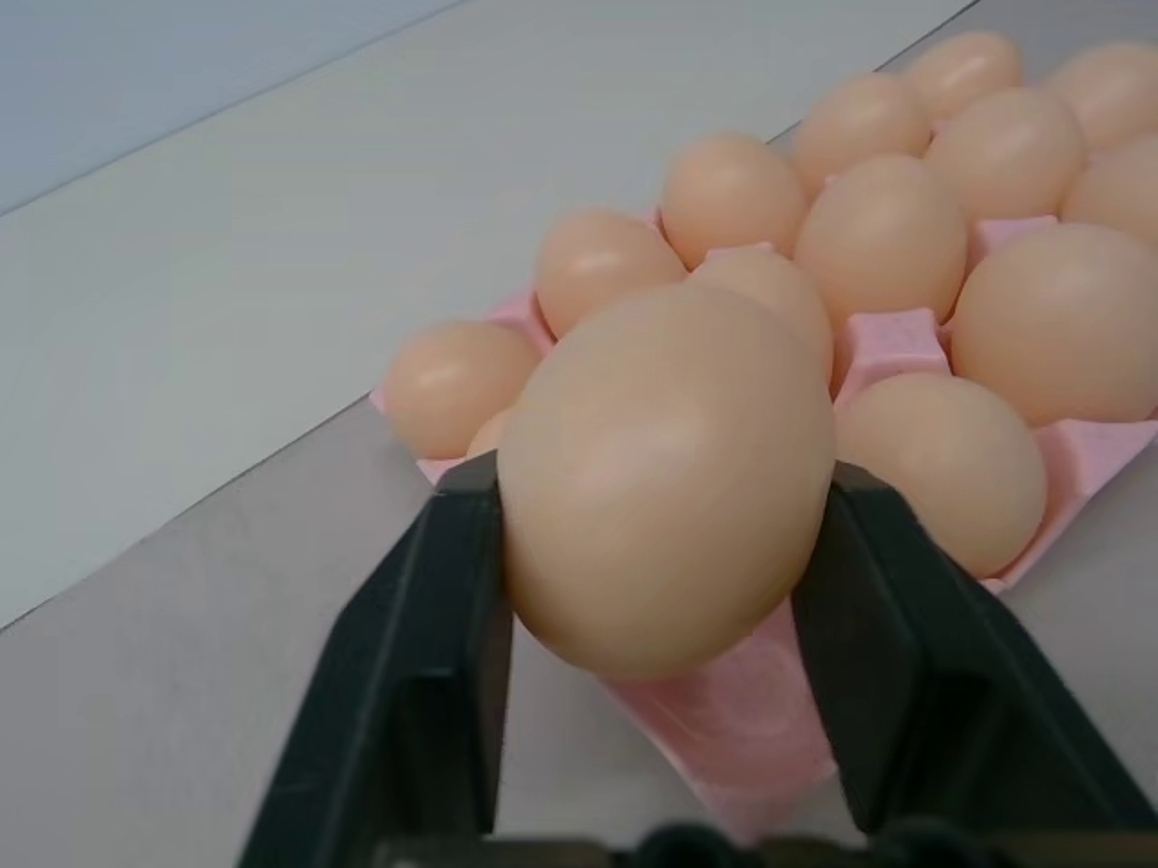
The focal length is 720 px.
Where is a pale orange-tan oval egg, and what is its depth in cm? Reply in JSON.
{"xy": [733, 194], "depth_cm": 18.4}
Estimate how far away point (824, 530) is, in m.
0.08
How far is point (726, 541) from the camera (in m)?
0.07
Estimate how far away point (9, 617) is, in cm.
18.1
